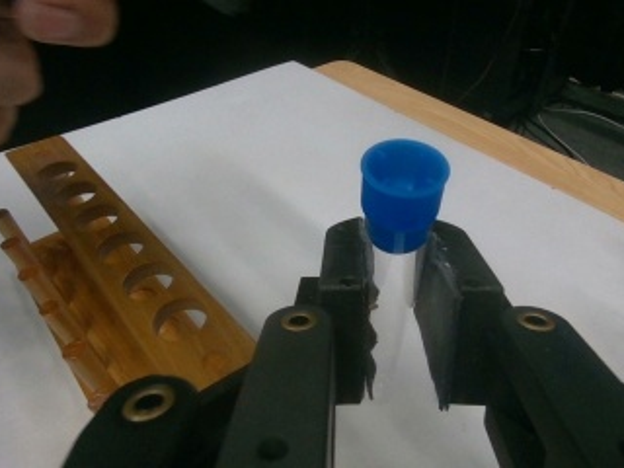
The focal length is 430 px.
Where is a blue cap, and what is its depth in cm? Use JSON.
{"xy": [404, 164], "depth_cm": 6.8}
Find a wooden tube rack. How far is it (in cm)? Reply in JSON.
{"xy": [133, 316], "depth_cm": 18.3}
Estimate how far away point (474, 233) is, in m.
0.352
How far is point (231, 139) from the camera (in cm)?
45.3
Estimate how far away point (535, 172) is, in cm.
45.2
